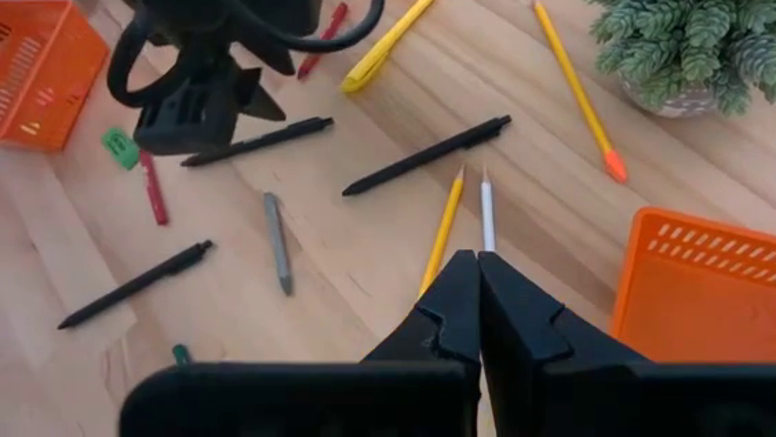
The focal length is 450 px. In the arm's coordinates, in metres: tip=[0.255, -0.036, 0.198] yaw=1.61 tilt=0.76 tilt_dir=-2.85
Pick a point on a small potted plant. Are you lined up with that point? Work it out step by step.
Small potted plant: pixel (727, 18)
Where the gripper would land, going straight down: (525, 330)
Gap right in the image: about 0.115 m
Gap up in the image: about 0.140 m
Image right, in the arm's axes = (cos(yaw), sin(yaw)) = (cos(1.61), sin(1.61)) = (-0.039, 0.999)
Image up, in the arm's axes = (-sin(yaw), cos(yaw)) = (-0.999, -0.039)
Move = gap right * image right + gap up * image up = 0.115 * (-0.039, 0.999) + 0.140 * (-0.999, -0.039) = (-0.144, 0.109) m
New position = tip + move = (0.255, -0.036) + (-0.144, 0.109) = (0.111, 0.073) m
Length of the move = sqrt((-0.144)^2 + 0.109^2) = 0.181 m
Lined up (within 0.02 m)? 0.181 >= 0.02, so no
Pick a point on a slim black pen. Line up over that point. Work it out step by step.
Slim black pen: pixel (478, 134)
Where the gripper would land, going straight down: (525, 330)
Gap right in the image: about -0.025 m
Gap up in the image: about 0.146 m
Image right, in the arm's axes = (cos(yaw), sin(yaw)) = (cos(1.61), sin(1.61)) = (-0.039, 0.999)
Image up, in the arm's axes = (-sin(yaw), cos(yaw)) = (-0.999, -0.039)
Move = gap right * image right + gap up * image up = -0.025 * (-0.039, 0.999) + 0.146 * (-0.999, -0.039) = (-0.145, -0.031) m
New position = tip + move = (0.255, -0.036) + (-0.145, -0.031) = (0.110, -0.067) m
Length of the move = sqrt((-0.145)^2 + (-0.031)^2) = 0.148 m
Lined up before the move (within 0.02 m)? 0.148 >= 0.02, so no
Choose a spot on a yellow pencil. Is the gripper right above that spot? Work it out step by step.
Yellow pencil: pixel (614, 161)
Where the gripper would land, going straight down: (525, 330)
Gap right in the image: about 0.071 m
Gap up in the image: about 0.114 m
Image right, in the arm's axes = (cos(yaw), sin(yaw)) = (cos(1.61), sin(1.61)) = (-0.039, 0.999)
Image up, in the arm's axes = (-sin(yaw), cos(yaw)) = (-0.999, -0.039)
Move = gap right * image right + gap up * image up = 0.071 * (-0.039, 0.999) + 0.114 * (-0.999, -0.039) = (-0.117, 0.066) m
New position = tip + move = (0.255, -0.036) + (-0.117, 0.066) = (0.138, 0.030) m
Length of the move = sqrt((-0.117)^2 + 0.066^2) = 0.134 m
Lined up (within 0.02 m)? 0.134 >= 0.02, so no
